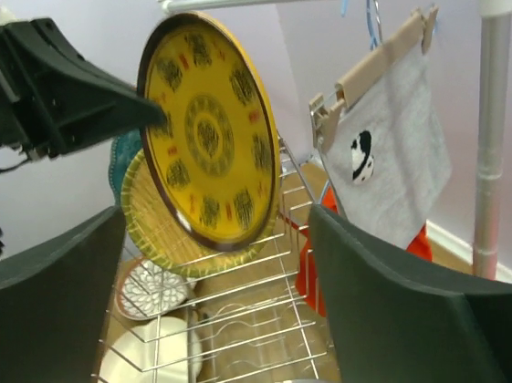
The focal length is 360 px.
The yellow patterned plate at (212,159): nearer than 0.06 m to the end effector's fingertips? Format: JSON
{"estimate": false}
